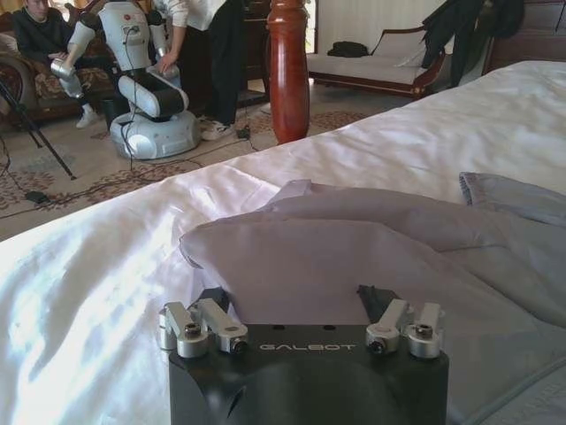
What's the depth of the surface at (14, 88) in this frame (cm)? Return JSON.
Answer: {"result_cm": 270}
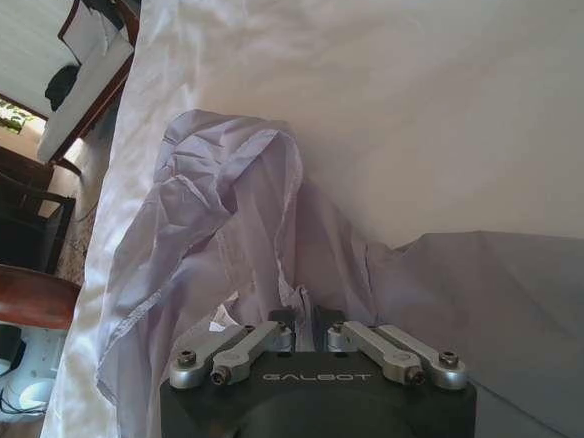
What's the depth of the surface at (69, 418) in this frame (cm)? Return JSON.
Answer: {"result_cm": 43}
